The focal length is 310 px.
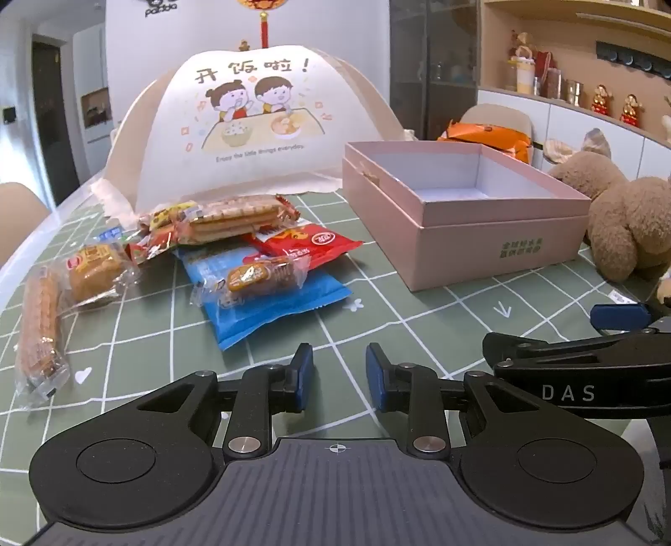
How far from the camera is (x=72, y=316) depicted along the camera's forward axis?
0.198 metres

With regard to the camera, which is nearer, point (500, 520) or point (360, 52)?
point (500, 520)

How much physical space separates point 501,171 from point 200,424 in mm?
411

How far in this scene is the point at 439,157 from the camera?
0.374m

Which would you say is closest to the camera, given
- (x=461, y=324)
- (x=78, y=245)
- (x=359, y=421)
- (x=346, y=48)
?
(x=359, y=421)

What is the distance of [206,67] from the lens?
37.0cm

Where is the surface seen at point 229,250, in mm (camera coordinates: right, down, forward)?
(-85, -22, 240)

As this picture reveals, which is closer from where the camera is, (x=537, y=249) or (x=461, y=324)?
(x=461, y=324)

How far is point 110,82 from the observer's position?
1.228 meters

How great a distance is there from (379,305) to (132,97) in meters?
2.014

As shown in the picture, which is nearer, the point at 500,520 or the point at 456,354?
the point at 500,520

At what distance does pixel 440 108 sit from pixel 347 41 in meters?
0.794

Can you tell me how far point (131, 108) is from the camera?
0.517 metres

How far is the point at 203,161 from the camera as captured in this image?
36.8 centimetres

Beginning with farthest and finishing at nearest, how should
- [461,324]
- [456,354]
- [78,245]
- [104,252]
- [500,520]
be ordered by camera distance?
[78,245] > [104,252] > [461,324] > [456,354] > [500,520]

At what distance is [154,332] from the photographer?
0.619ft

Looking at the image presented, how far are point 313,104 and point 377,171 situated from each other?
0.235 meters

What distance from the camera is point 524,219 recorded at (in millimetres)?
216

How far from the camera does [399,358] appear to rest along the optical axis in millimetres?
172

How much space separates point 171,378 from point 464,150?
0.415 metres

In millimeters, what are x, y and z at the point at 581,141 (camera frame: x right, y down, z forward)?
(881, -490, 792)

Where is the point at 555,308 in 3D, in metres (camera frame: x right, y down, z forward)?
(0.168, 0.024, 0.199)

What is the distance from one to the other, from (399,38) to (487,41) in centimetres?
75.0
